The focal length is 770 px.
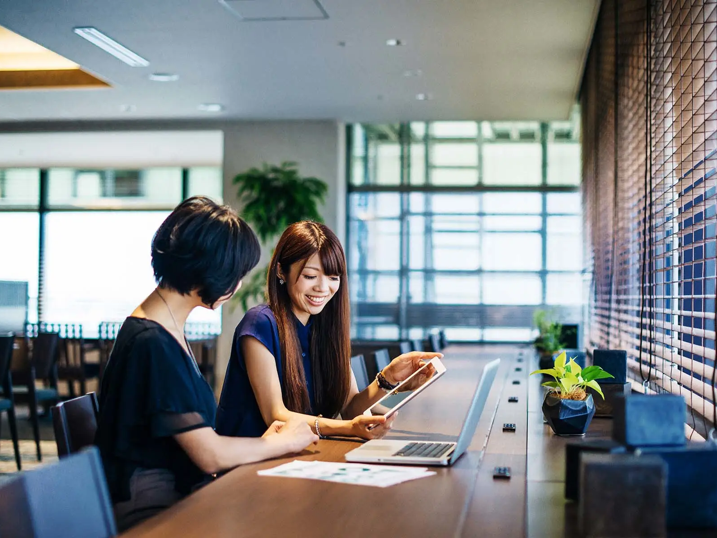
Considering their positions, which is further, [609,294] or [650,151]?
[609,294]

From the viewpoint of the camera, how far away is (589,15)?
518 cm

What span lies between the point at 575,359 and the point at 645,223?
637mm

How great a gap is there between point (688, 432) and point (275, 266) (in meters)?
1.33

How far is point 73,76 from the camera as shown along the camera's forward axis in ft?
24.2

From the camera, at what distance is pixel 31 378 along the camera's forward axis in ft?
19.6

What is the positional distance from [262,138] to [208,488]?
7.47 metres

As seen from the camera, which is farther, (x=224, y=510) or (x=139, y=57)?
(x=139, y=57)

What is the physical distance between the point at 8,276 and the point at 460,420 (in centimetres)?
1063

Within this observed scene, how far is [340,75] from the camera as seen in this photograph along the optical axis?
6789 mm

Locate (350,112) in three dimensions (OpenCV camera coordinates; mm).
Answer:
(-89, -1689, 8312)

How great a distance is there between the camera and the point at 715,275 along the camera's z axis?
1938 millimetres

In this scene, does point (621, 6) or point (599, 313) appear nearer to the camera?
point (621, 6)

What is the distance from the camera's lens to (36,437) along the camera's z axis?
5894mm

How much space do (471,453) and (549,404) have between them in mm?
382

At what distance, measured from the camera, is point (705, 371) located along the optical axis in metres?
2.17

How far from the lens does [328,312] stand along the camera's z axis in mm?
2597

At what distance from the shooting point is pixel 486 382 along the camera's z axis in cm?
182

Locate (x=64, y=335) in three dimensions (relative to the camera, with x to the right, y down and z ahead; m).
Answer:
(-4.02, 0.90, 10.54)

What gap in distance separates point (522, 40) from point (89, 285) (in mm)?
8274

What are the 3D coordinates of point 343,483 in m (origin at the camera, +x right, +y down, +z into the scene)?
(-0.03, 0.46, 1.65)

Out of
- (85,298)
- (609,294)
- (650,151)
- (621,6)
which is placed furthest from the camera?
(85,298)

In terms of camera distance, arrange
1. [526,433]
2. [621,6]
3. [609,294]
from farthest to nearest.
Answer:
[609,294] > [621,6] > [526,433]
